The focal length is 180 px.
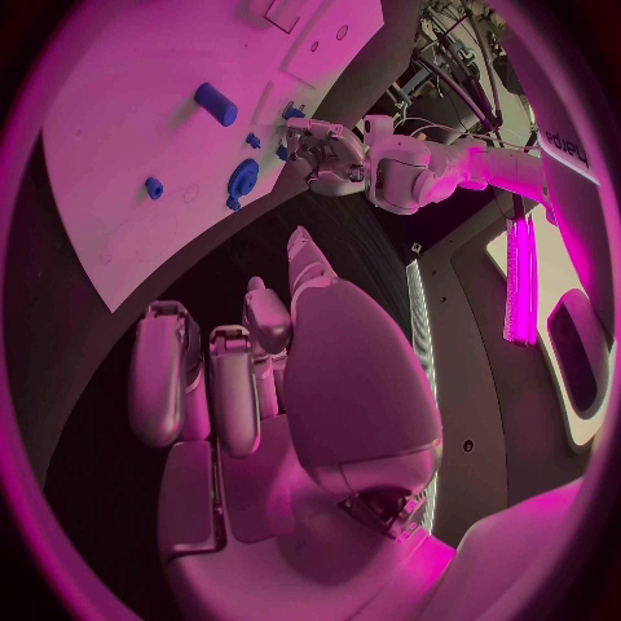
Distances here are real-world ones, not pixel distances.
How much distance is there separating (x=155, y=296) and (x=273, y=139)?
0.993 feet

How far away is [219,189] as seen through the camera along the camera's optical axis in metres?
0.220

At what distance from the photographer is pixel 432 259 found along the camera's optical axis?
227.1 centimetres

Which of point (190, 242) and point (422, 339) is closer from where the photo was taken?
point (190, 242)

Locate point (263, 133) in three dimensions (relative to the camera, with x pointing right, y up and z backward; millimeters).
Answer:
(-64, 211, -206)

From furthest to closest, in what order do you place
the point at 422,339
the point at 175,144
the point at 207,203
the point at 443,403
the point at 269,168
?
the point at 422,339
the point at 443,403
the point at 269,168
the point at 207,203
the point at 175,144

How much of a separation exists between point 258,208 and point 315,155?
0.239 m

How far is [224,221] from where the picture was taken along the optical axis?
1.070 feet

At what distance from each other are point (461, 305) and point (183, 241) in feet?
7.401

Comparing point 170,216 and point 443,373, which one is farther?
point 443,373

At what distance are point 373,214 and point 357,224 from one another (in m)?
0.762

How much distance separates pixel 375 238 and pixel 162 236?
2411 millimetres

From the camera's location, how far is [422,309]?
192.8 cm

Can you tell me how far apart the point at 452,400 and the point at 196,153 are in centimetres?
178.0

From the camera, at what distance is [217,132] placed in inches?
5.40

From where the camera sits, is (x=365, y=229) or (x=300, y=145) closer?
(x=300, y=145)

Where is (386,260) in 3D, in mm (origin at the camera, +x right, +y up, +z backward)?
(1084, 541, -2180)

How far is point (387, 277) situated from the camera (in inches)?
80.53

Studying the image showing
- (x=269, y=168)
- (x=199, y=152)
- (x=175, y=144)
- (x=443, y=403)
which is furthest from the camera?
(x=443, y=403)

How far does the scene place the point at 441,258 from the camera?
2105mm

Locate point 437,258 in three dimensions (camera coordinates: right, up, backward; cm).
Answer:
(202.6, 64.6, -218.5)

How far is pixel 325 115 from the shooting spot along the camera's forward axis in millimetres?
298

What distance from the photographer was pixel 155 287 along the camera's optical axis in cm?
23.1
